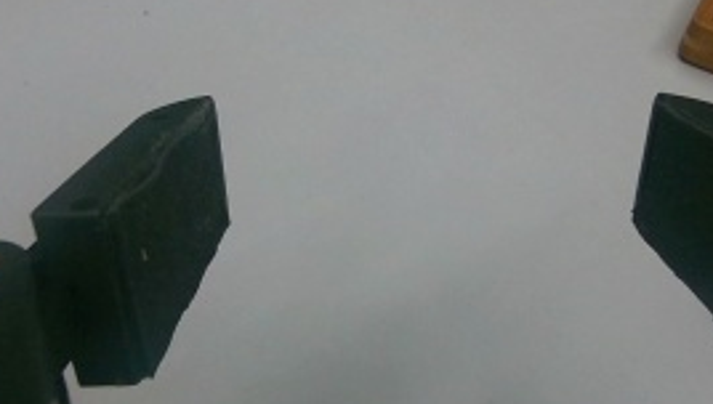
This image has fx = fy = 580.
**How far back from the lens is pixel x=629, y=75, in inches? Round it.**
about 10 inches

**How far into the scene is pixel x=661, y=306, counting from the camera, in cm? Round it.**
about 18 centimeters

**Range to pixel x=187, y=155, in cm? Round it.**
about 9 centimeters

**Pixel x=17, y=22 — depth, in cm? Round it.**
about 28 centimeters

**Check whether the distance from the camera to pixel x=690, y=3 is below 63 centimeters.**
yes

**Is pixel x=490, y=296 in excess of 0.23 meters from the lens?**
no

